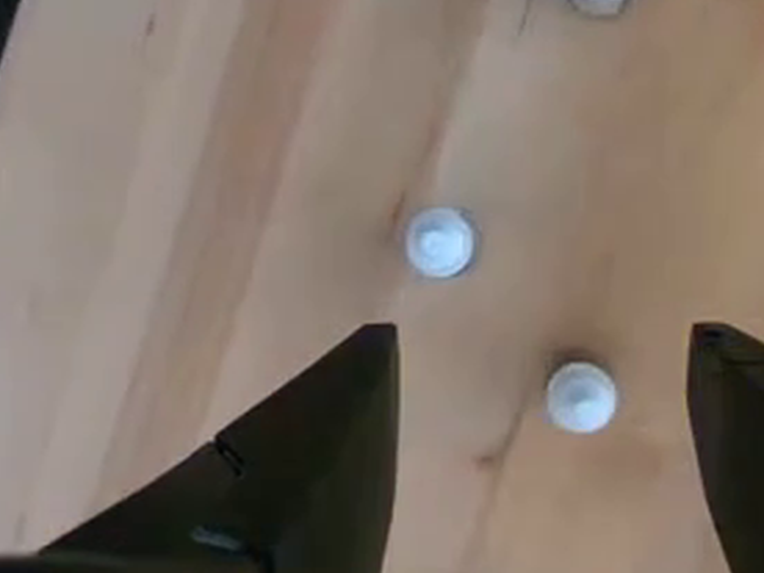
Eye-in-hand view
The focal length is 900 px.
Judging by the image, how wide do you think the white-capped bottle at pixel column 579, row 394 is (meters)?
0.017 m
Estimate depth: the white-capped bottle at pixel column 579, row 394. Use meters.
0.226 m
